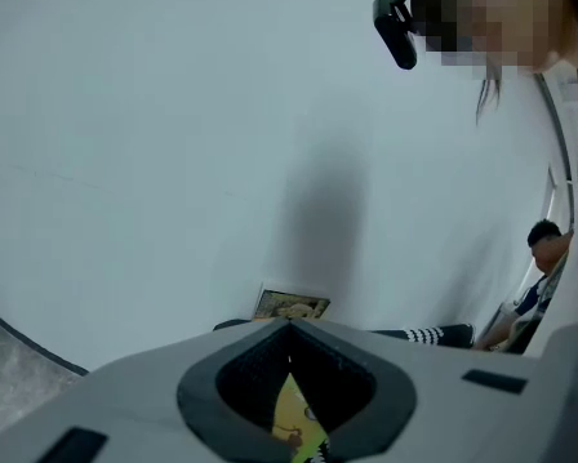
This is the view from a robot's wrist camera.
Please tell me the depth of the spot at (154, 337) as seen from the camera. Answer: In this image, the depth of the spot at (154, 337) is roughly 54.7 cm.
Can you tell how far the spot at (270, 97) is from the camera? Answer: The picture puts the spot at (270, 97) at a depth of 43.3 cm.
Which is farther away in this picture, the spot at (425, 283) or the spot at (115, 154)? Answer: Of the spot at (425, 283) and the spot at (115, 154), the more distant from the viewpoint is the spot at (425, 283).
What depth does the camera see the spot at (152, 182) at? Answer: Looking through the camera, the spot at (152, 182) is about 42.9 cm away.
Q: distance between the spot at (425, 283) and the spot at (152, 182)? Answer: The vector from the spot at (425, 283) to the spot at (152, 182) has a length of 103.9 cm.
